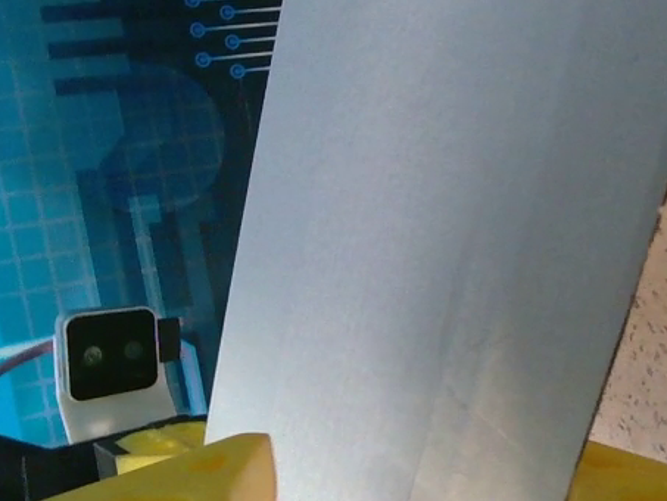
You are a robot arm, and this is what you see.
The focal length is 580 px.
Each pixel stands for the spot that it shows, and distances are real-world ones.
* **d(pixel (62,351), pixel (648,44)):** 28.2 cm
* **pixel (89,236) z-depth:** 71.1 cm
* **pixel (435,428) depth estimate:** 8.9 cm
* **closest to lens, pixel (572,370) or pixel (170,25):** pixel (572,370)
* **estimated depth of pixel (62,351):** 28.2 cm
